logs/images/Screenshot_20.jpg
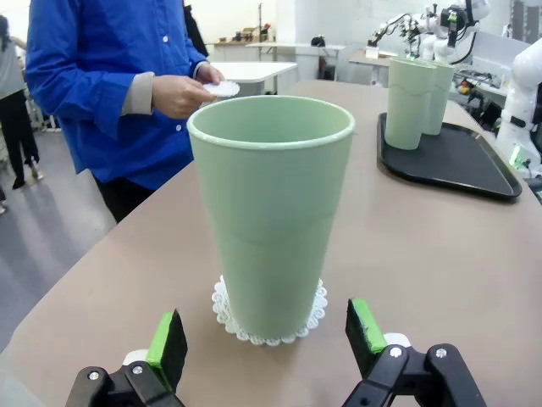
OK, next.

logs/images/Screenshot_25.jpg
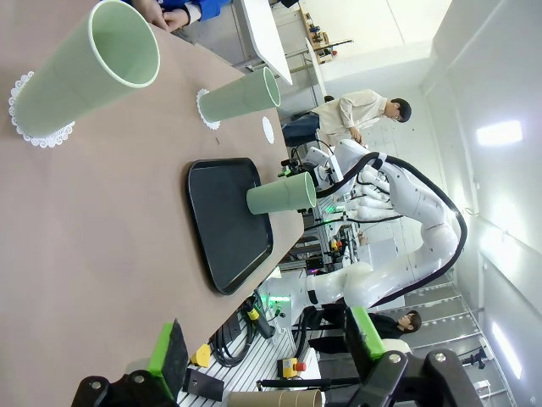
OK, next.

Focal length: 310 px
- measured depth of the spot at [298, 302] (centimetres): 106
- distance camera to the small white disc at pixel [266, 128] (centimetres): 104
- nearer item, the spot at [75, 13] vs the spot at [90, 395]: spot at [90, 395]
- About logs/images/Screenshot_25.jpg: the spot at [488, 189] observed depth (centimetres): 272
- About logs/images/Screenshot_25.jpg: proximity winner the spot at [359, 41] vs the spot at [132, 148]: spot at [132, 148]
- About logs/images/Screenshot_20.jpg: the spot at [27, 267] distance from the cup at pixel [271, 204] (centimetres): 206
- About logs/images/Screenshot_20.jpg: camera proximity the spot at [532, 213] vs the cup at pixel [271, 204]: cup at pixel [271, 204]
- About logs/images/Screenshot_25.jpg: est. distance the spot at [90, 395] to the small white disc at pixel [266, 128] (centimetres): 103
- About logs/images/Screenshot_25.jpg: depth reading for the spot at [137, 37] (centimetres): 24
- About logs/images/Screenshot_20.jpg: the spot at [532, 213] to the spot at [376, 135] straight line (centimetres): 34
